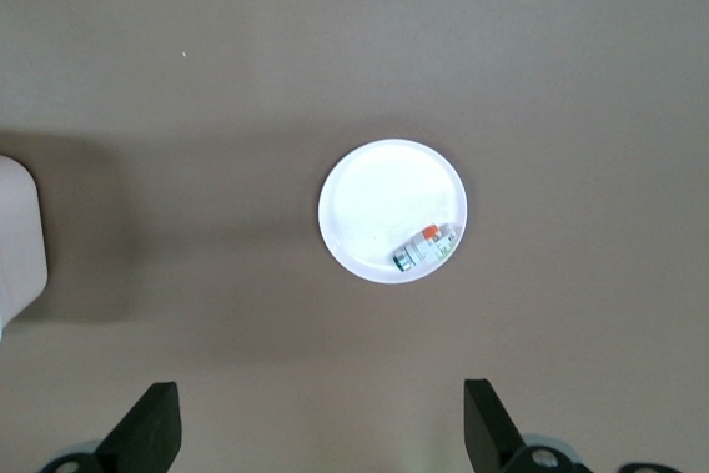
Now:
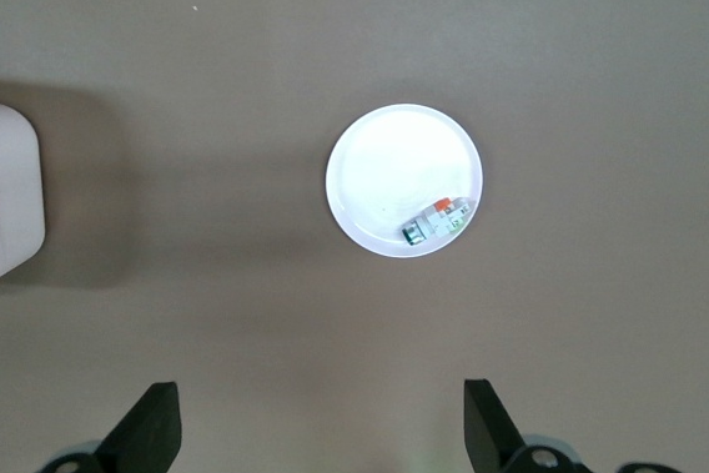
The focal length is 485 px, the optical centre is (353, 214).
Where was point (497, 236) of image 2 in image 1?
[483, 258]
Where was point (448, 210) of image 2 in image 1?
[436, 238]
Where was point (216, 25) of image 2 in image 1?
[205, 70]
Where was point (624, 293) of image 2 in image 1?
[606, 306]
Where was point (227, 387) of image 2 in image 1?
[232, 411]
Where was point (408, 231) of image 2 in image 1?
[399, 258]
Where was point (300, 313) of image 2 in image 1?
[298, 338]
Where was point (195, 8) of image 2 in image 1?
[184, 54]
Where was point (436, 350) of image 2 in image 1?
[430, 366]
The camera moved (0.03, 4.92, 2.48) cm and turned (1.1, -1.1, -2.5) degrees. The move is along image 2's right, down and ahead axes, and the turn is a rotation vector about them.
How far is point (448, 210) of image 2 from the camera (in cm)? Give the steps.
In image 1: (436, 238)
Lens distortion: small
Without the rotation = (436, 238) rotated by (-1.1, 1.1, 2.5) degrees = (444, 251)
Disparity in y = 251 - 210 = 41 px
Pixels from centre = 251 - 214 = 37 px
Depth = (focal length * move down - pixels from centre * move ahead) / disparity = (485 * 4.92 - 37 * 2.48) / 41 = (2386.2 - 91.76) / 41 = 2294.44 / 41 = 56.0 cm
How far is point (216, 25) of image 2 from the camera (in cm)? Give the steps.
In image 1: (205, 70)
Lens distortion: small
Without the rotation = (205, 70) rotated by (-1.1, 1.1, 2.5) degrees = (222, 75)
Disparity in y = 75 - 25 = 50 px
Pixels from centre = 75 - 214 = -139 px
Depth = (focal length * move down - pixels from centre * move ahead) / disparity = (485 * 4.92 - (-139) * 2.48) / 50 = (2386.2 - (-344.72)) / 50 = 2730.92 / 50 = 54.6 cm
